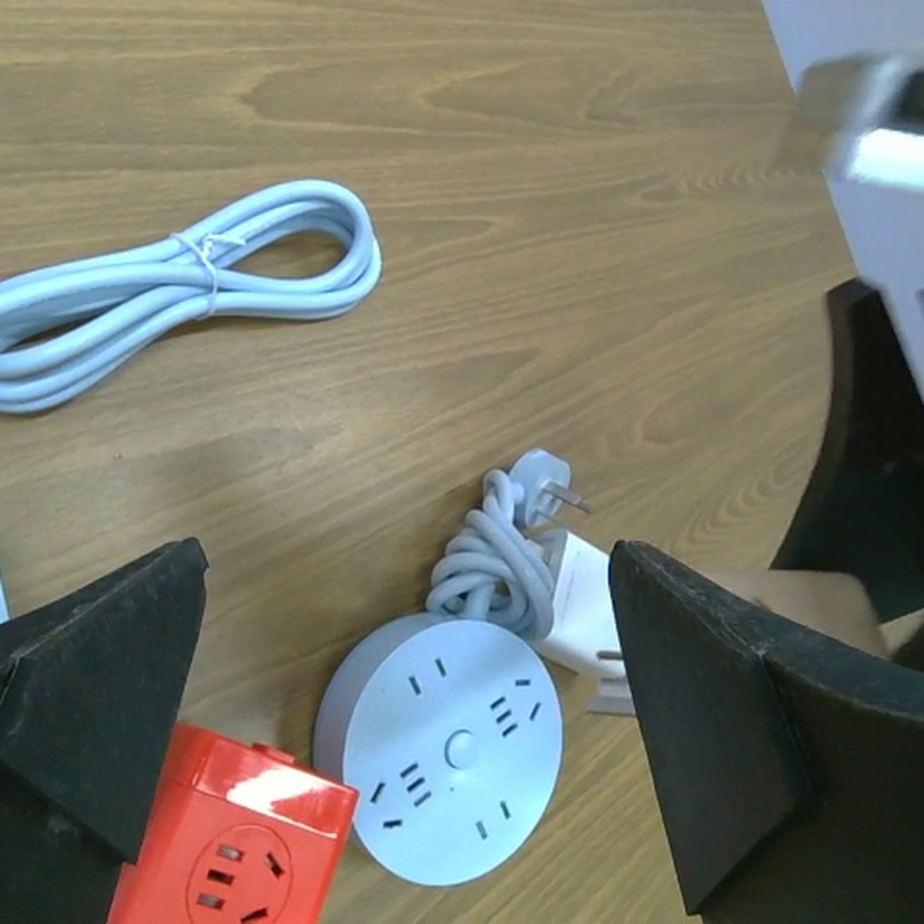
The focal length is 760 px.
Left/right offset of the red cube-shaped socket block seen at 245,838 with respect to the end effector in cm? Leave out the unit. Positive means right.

-4.9

